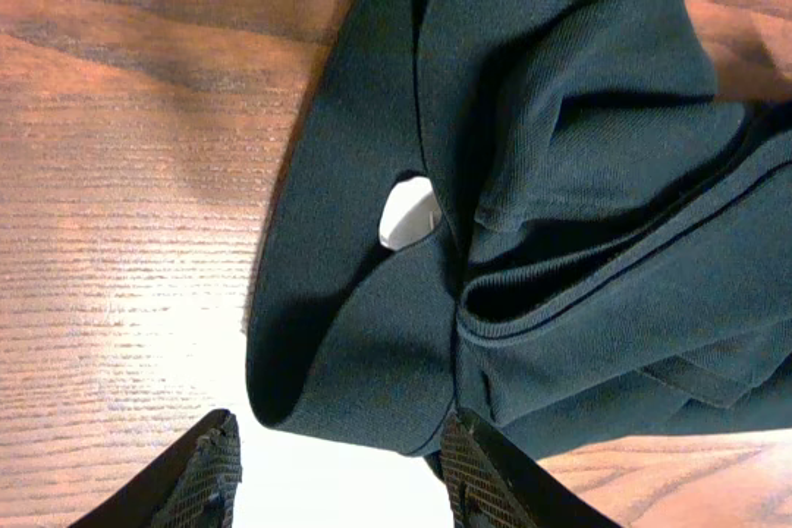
I need the width of the small white tag @ (412, 213).

2.2cm

What's the distance from my viewpoint to the garment @ (588, 314)?

16.9cm

Give me the direct distance from the small white tag @ (412, 213) to the garment @ (588, 314).

7.2cm

What depth does the camera see the small white tag @ (412, 213) at?

17.4cm

